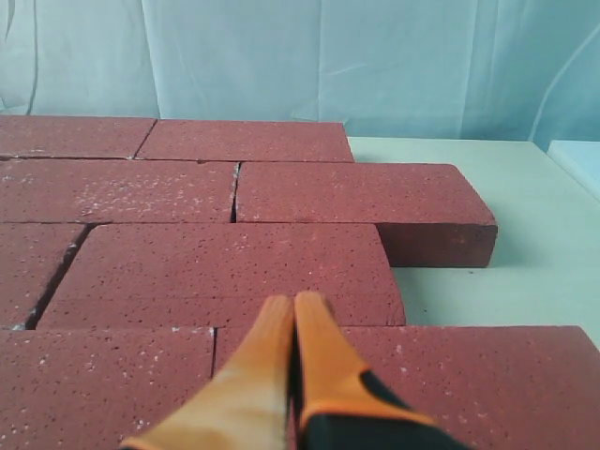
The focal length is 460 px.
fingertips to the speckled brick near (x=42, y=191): 39.0 cm
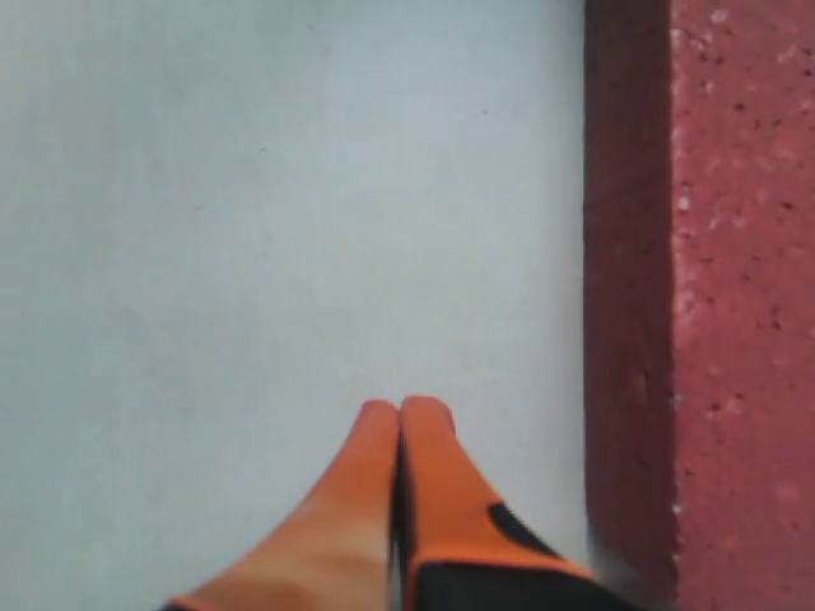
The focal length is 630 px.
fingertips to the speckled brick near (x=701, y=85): 8.7 cm
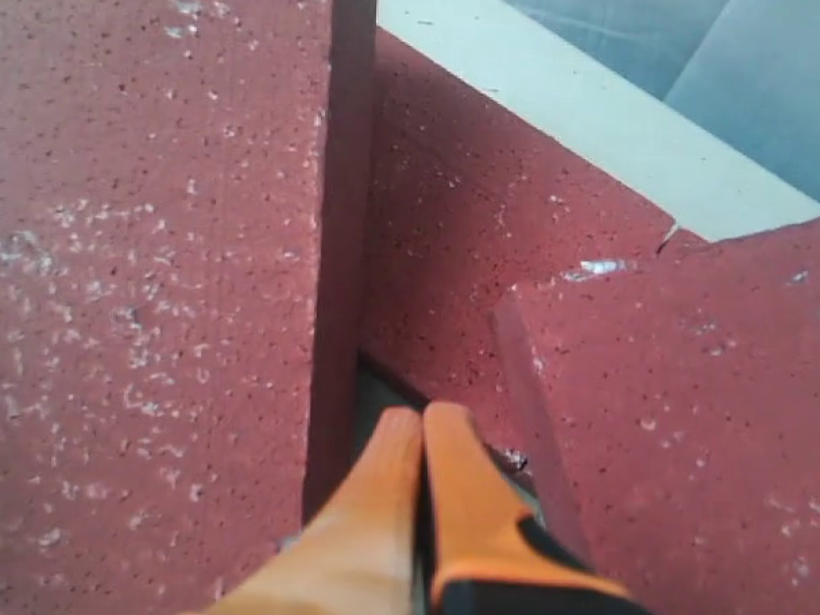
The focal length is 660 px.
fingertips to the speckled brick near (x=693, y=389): 10.6 cm
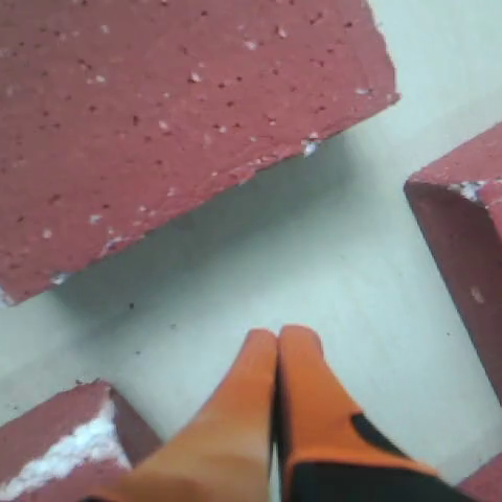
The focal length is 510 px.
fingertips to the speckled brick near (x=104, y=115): 7.1 cm
